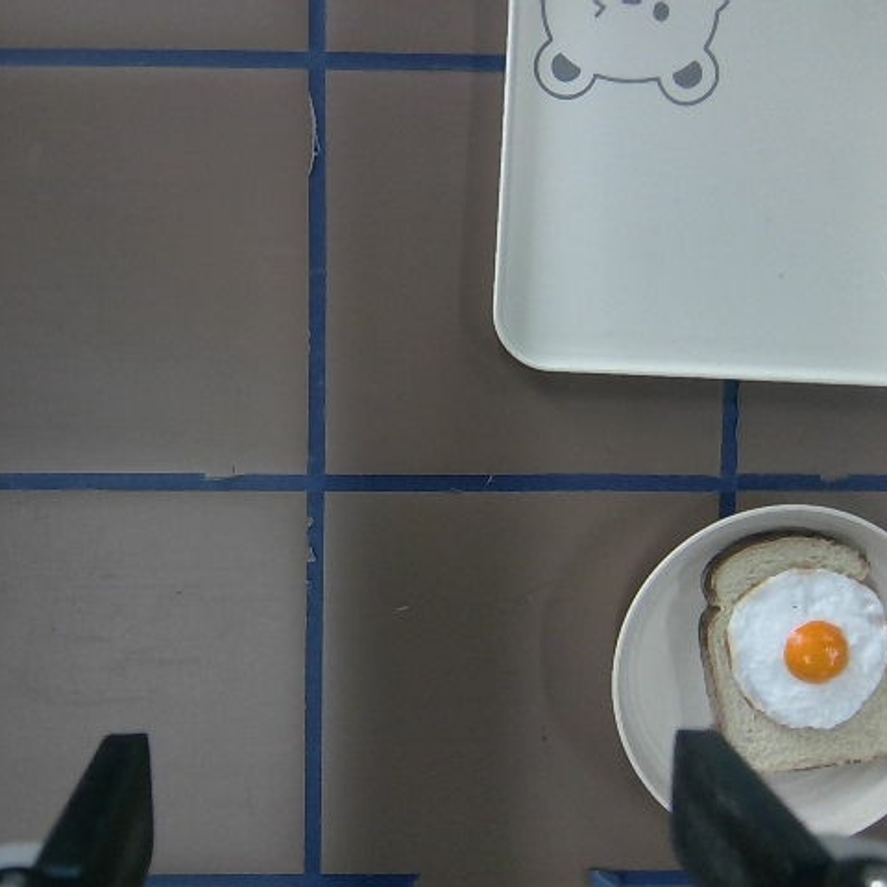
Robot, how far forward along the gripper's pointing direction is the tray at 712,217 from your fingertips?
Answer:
I'd say 13.7 in.
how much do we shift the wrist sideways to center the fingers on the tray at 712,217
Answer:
About 7.8 in to the right, I think.
